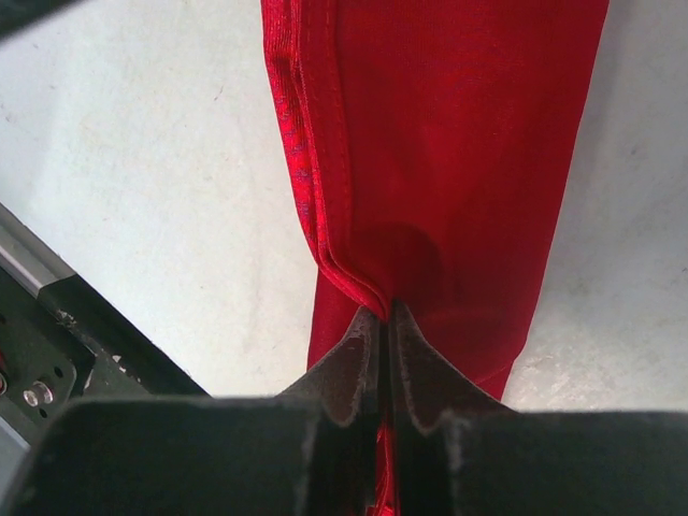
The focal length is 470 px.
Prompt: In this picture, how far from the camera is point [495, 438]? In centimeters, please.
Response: 3.1 cm.

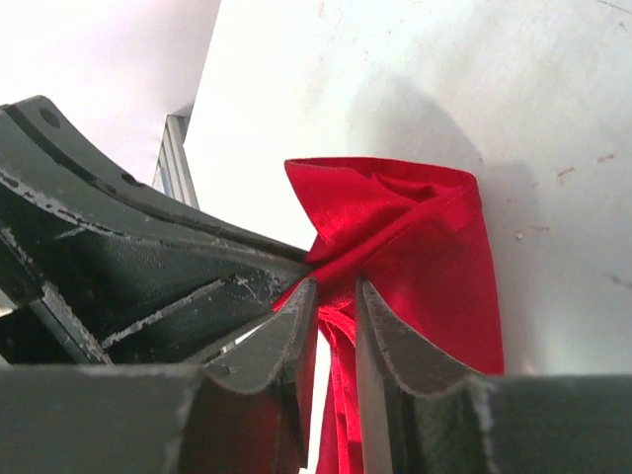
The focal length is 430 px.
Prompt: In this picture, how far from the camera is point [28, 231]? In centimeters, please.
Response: 13.0 cm.

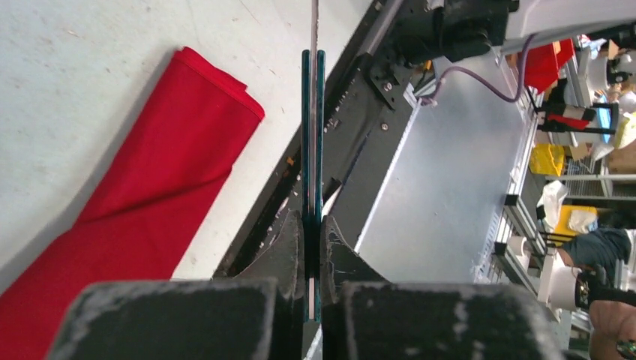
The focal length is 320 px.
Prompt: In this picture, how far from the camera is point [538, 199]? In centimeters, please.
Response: 366.4 cm.

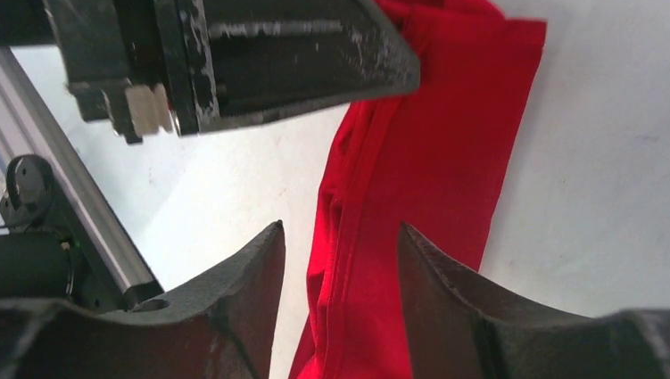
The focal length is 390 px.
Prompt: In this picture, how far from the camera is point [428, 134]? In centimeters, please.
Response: 16.5 cm.

